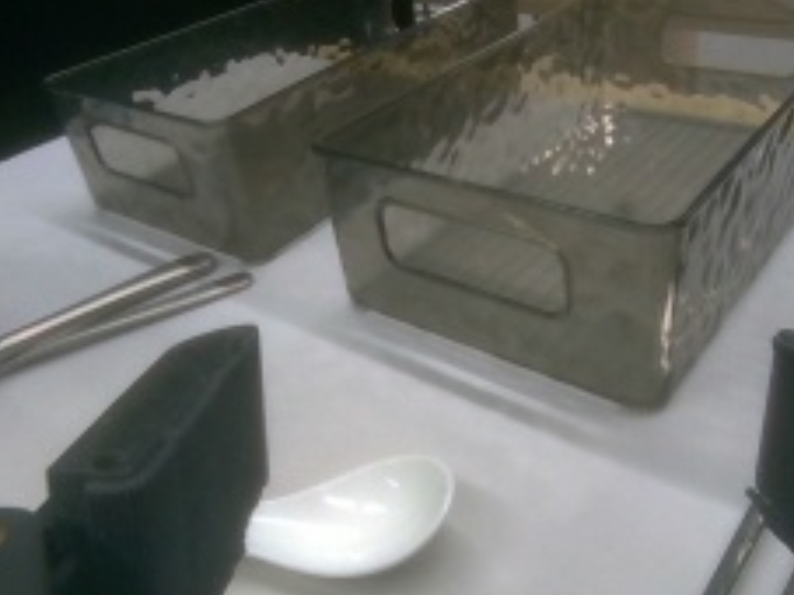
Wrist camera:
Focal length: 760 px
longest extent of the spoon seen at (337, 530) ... 61 mm
